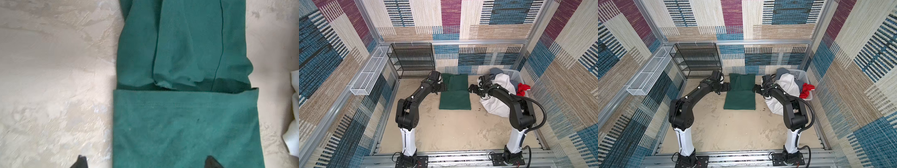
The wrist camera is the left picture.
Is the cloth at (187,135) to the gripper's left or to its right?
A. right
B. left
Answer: A
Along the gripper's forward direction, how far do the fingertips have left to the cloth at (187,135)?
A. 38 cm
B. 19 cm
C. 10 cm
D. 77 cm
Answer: C
